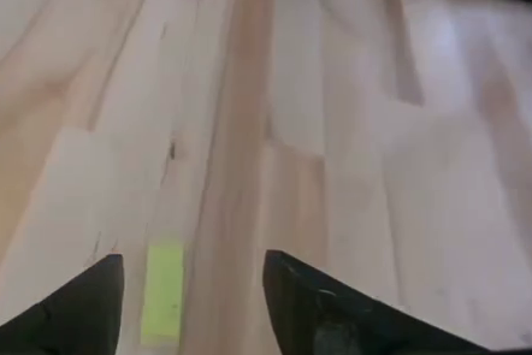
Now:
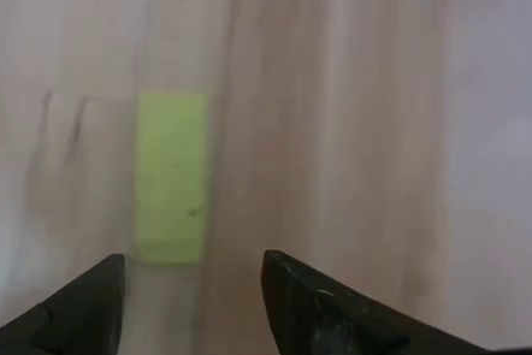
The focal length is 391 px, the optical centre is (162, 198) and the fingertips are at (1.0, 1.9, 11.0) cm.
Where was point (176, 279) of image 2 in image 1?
out of view
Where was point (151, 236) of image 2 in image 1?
[149, 320]
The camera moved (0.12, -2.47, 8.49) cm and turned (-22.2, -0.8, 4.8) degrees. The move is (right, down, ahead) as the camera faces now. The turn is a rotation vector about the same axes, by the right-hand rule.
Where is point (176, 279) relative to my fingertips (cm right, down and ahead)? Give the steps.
In image 1: out of view, so can't triangulate
Depth ≈ 11.5 cm
Right of the camera = (x − centre x) × depth ÷ focal length = (176 − 162) × 11.5 ÷ 391 = 0.4 cm
Down from the camera = (y − centre y) × depth ÷ focal length = (279 − 198) × 11.5 ÷ 391 = 2.4 cm
From the fingertips = (right, down, depth) − fingertips = (0.4, 2.4, 11.5) − (1.0, 1.9, 11.0) = (-0.6, 0.5, 0.5) cm
Between the fingers? yes
